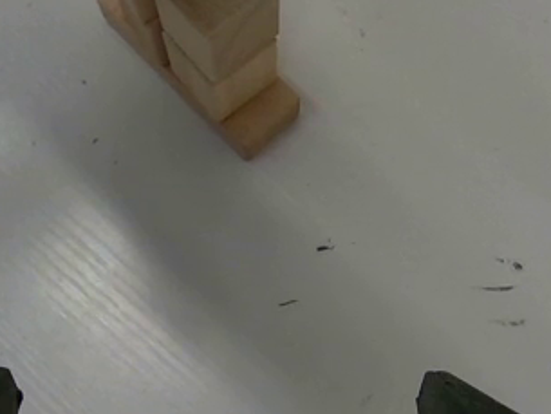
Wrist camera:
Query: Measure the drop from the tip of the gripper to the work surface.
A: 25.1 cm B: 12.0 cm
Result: B
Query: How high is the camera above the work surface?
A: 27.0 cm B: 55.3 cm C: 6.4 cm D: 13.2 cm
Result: A
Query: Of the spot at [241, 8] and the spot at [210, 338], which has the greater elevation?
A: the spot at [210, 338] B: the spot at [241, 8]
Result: B
